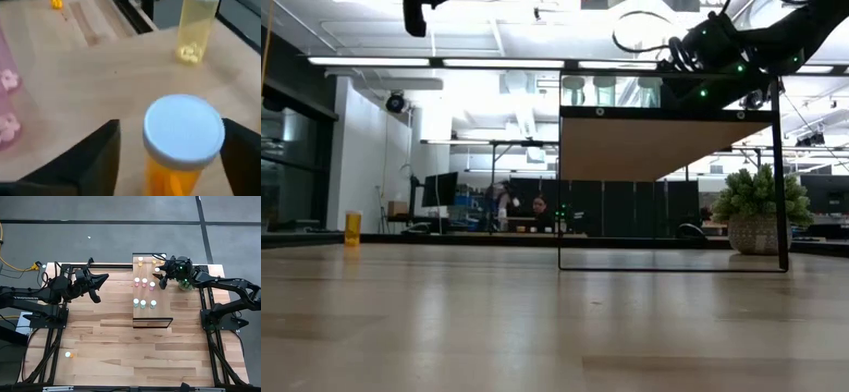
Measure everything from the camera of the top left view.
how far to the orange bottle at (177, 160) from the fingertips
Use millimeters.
33 millimeters.
